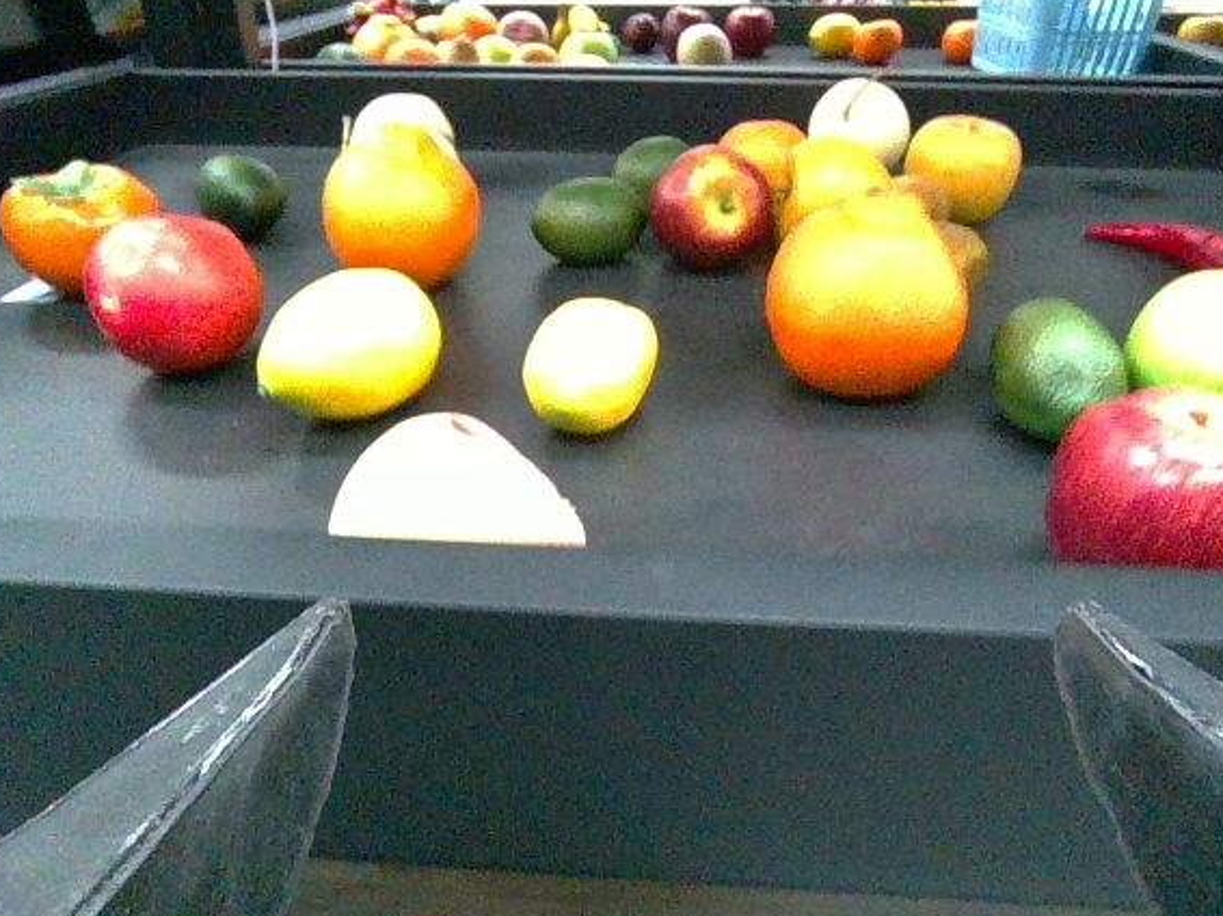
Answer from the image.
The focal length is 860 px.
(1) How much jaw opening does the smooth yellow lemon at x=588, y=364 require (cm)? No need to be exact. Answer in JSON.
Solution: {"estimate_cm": 6}
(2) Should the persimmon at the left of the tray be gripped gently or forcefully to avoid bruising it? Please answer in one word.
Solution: Gently
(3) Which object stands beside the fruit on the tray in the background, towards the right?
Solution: A light blue plastic basket stands beside the fruit on the background tray.
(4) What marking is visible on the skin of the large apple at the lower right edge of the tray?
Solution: Fine, lighter vertical streaks
